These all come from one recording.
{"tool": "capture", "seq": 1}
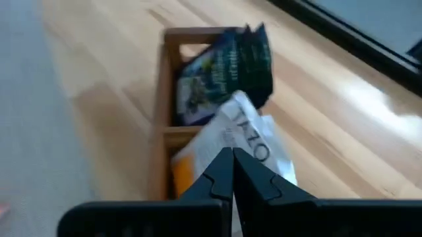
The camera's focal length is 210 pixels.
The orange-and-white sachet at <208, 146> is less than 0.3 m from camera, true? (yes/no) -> yes
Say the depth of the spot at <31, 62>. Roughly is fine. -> roughly 0.23 m
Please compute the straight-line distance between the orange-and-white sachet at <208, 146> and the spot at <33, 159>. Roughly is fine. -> roughly 0.16 m
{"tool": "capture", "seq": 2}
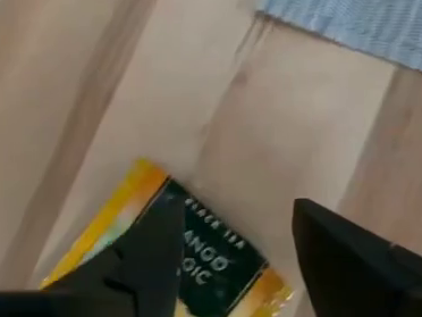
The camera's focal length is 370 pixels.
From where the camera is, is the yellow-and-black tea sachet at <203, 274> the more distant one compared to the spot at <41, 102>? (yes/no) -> no
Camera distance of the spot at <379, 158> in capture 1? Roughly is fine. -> roughly 0.20 m
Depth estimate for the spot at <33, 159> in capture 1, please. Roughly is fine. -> roughly 0.18 m
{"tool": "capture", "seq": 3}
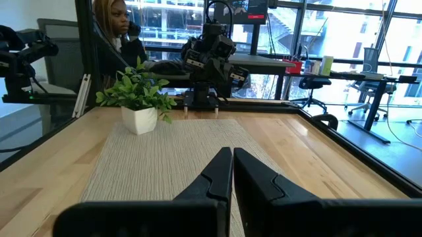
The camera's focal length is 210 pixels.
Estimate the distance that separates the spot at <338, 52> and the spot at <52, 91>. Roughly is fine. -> roughly 4.10 m
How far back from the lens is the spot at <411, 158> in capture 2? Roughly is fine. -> roughly 0.12 m
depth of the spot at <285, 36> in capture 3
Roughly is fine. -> roughly 3.55 m
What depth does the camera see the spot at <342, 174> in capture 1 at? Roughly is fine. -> roughly 0.19 m
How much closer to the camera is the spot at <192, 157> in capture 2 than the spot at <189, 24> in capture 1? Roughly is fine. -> 0.14 m
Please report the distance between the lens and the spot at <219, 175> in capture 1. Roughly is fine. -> roughly 0.07 m
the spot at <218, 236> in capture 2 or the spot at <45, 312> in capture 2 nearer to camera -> the spot at <45, 312> in capture 2
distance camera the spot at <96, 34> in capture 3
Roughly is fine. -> roughly 0.65 m
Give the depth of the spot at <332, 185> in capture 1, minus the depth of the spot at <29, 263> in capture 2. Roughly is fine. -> 0.05 m
